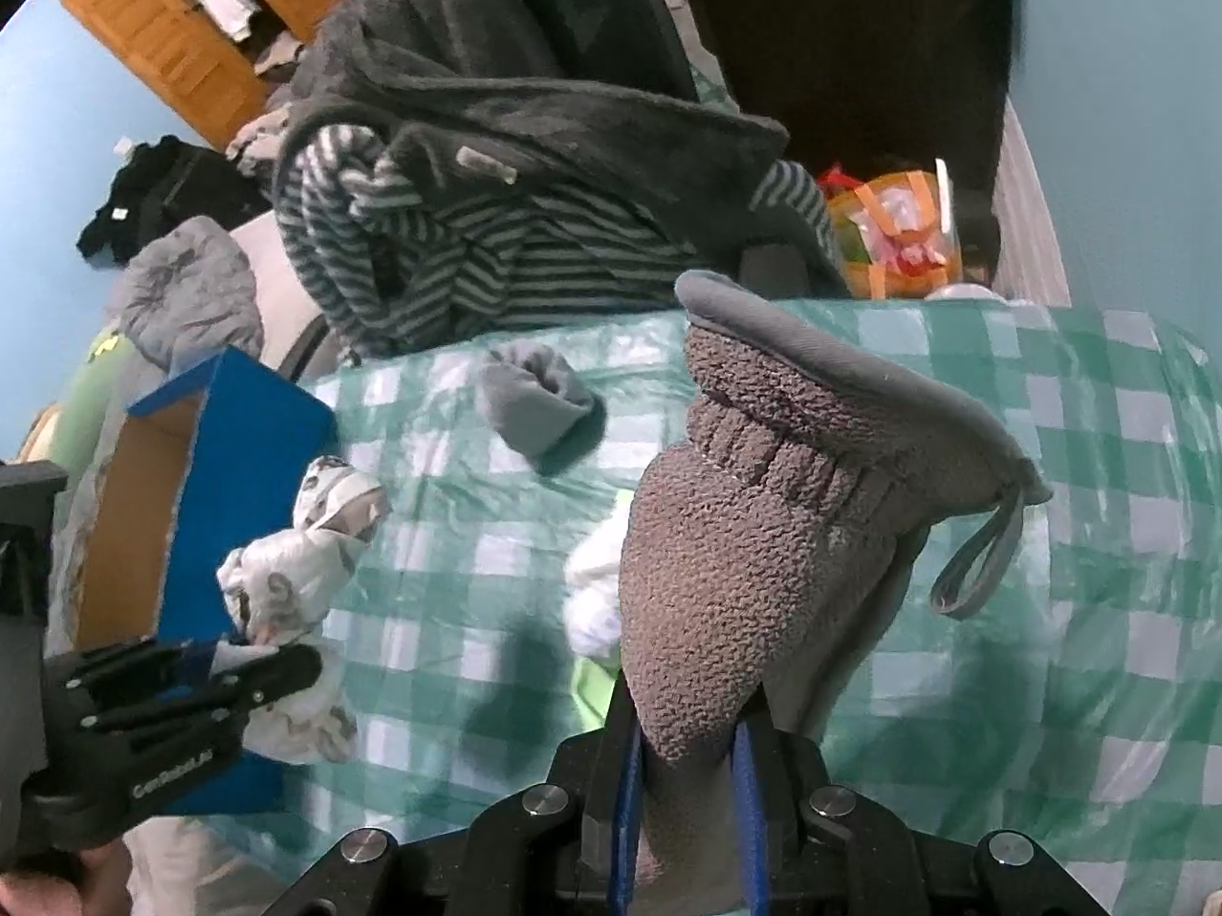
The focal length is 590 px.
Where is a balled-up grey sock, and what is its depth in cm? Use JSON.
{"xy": [531, 395], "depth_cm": 28.8}
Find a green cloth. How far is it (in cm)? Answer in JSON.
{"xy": [1104, 709], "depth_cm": 20.5}
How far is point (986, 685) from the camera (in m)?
0.227
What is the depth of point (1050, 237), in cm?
58.7
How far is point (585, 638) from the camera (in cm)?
24.2
